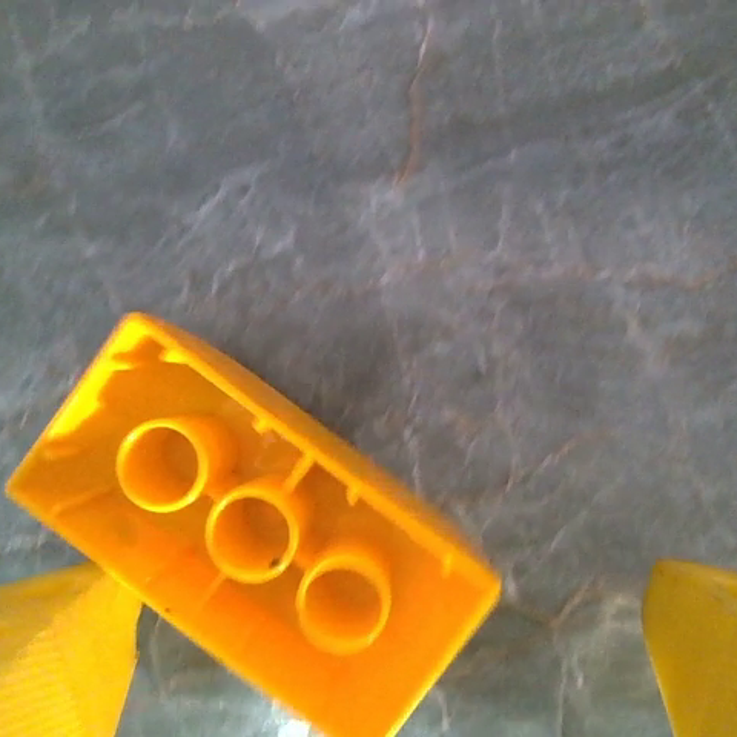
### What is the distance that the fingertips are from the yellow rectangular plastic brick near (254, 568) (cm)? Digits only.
2.3

